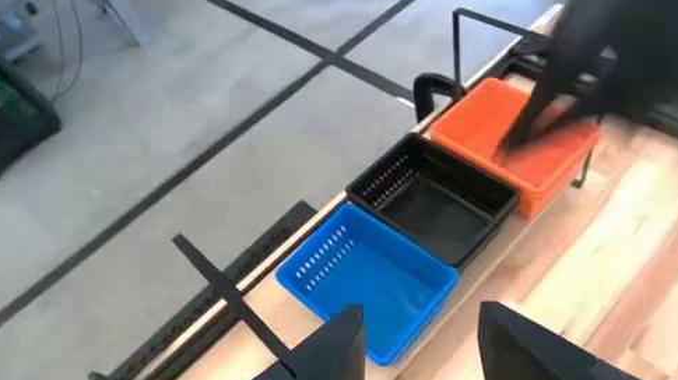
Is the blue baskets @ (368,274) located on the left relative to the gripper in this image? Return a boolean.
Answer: true
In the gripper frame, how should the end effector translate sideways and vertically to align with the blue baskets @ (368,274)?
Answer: left: 2.4 centimetres, then down: 15.2 centimetres
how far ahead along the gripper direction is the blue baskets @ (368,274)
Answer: 37.6 centimetres
